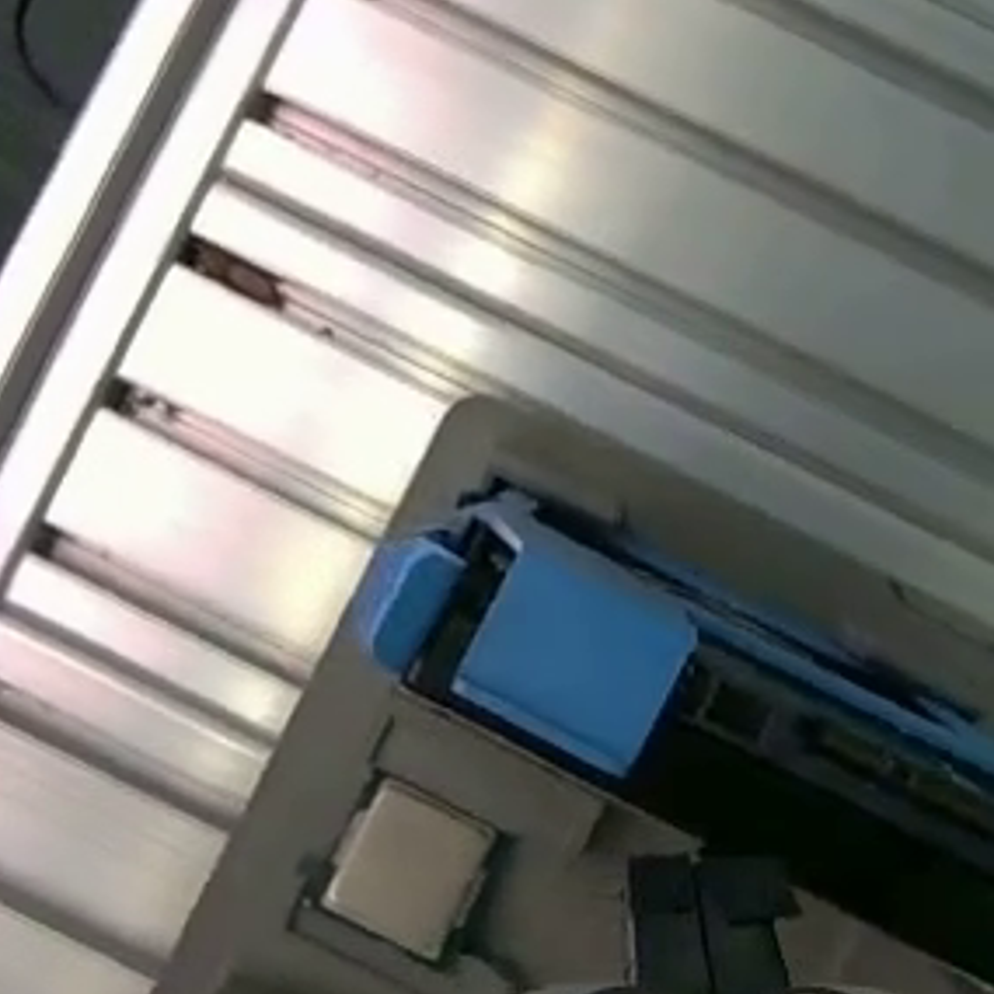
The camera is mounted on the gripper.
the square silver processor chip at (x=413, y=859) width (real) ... 32 millimetres
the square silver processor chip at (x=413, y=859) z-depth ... 320 millimetres
